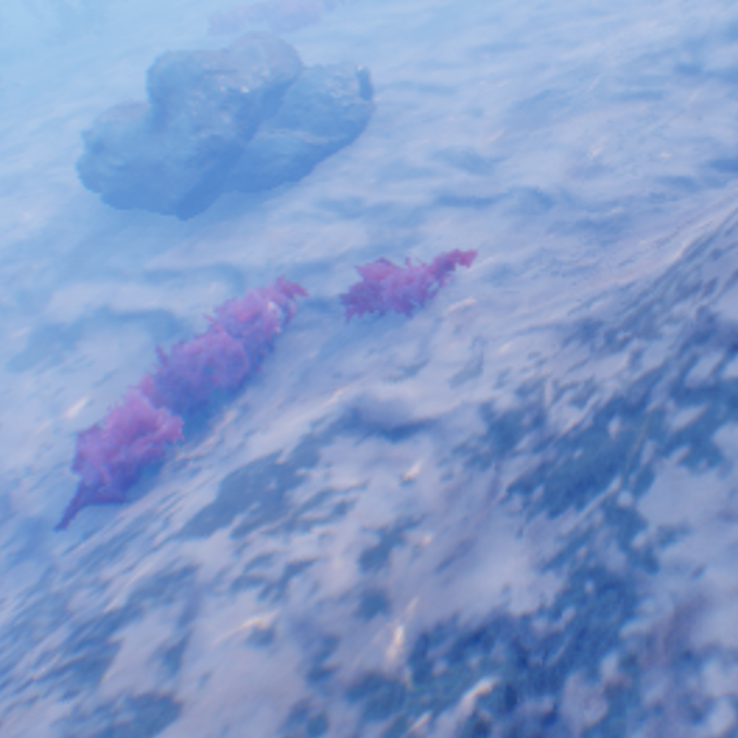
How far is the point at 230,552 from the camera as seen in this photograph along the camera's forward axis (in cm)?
696

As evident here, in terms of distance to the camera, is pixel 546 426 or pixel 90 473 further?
pixel 90 473

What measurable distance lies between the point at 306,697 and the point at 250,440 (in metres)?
3.73

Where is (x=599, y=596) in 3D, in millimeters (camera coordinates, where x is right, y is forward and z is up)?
(1179, 4665, -1107)

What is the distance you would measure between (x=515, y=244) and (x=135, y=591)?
538 cm

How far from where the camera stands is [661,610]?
14.3 feet

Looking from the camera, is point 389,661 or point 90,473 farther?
point 90,473

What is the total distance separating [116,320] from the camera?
14010 millimetres

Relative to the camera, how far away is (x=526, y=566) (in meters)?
5.19

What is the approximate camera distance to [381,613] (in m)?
5.67

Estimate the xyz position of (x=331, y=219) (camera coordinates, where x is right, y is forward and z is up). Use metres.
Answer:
(-0.52, 13.69, 2.29)

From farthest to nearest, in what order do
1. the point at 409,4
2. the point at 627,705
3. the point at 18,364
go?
the point at 409,4 > the point at 18,364 > the point at 627,705

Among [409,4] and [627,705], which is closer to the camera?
[627,705]

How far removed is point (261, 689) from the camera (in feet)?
18.7

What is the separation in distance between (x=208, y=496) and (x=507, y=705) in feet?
12.8

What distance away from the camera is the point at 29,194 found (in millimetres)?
20383

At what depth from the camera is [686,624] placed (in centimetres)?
425

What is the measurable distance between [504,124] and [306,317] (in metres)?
4.59

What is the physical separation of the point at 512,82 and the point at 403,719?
12.5 metres

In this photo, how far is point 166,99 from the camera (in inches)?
630

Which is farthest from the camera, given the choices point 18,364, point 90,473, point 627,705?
point 18,364

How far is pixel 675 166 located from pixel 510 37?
28.3 ft

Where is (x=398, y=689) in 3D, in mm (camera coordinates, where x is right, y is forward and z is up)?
(219, 5154, -1582)
